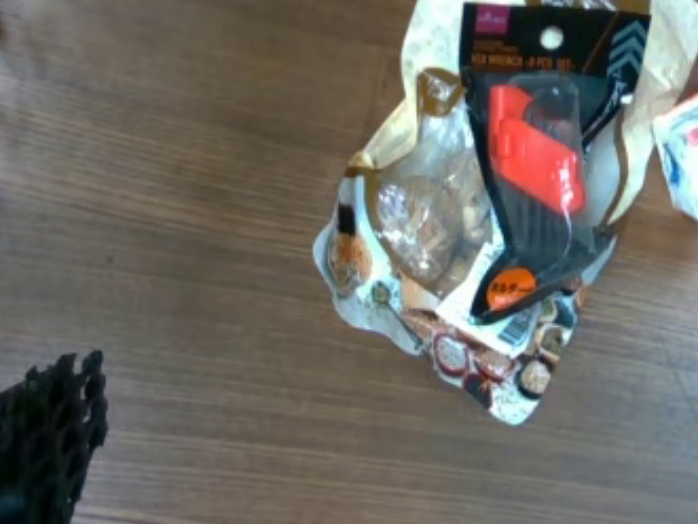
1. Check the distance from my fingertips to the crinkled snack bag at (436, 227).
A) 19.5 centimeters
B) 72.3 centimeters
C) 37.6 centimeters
A) 19.5 centimeters
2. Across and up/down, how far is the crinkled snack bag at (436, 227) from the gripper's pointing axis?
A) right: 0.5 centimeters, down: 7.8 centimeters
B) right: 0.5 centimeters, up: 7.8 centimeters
A) right: 0.5 centimeters, down: 7.8 centimeters
